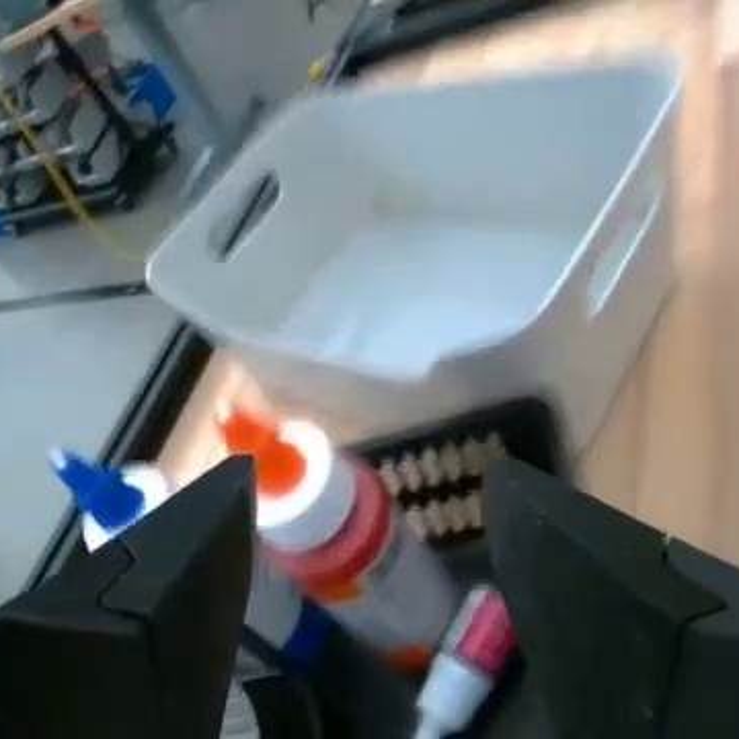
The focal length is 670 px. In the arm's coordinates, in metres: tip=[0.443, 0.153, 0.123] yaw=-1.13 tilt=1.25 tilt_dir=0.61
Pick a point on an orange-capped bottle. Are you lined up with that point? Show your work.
Orange-capped bottle: pixel (319, 503)
Spot straight below the gripper: below the image
Gap right in the image ~ -0.025 m
Gap up in the image ~ 0.026 m
Image right, in the arm's axes = (cos(yaw), sin(yaw)) = (cos(-1.13), sin(-1.13)) = (0.427, -0.904)
Image up, in the arm's axes = (-sin(yaw), cos(yaw)) = (0.904, 0.427)
Move = gap right * image right + gap up * image up = -0.025 * (0.427, -0.904) + 0.026 * (0.904, 0.427) = (0.013, 0.034) m
Target = tip + move = (0.443, 0.153) + (0.013, 0.034) = (0.456, 0.187) m
Distance to move = sqrt(0.013**2 + 0.034**2) = 0.036 m
Lined up (within 0.02 m)? 0.036 >= 0.02, so no
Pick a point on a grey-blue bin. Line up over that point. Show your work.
Grey-blue bin: pixel (432, 245)
Spot straight below the gripper: below the image
Gap right in the image ~ 0.004 m
Gap up in the image ~ 0.235 m
Image right, in the arm's axes = (cos(yaw), sin(yaw)) = (cos(-1.13), sin(-1.13)) = (0.427, -0.904)
Image up, in the arm's axes = (-sin(yaw), cos(yaw)) = (0.904, 0.427)
Move = gap right * image right + gap up * image up = 0.004 * (0.427, -0.904) + 0.235 * (0.904, 0.427) = (0.214, 0.097) m
Target = tip + move = (0.443, 0.153) + (0.214, 0.097) = (0.657, 0.250) m
Distance to move = sqrt(0.214**2 + 0.097**2) = 0.235 m
Lined up before moving (within 0.02 m)? 0.235 >= 0.02, so no
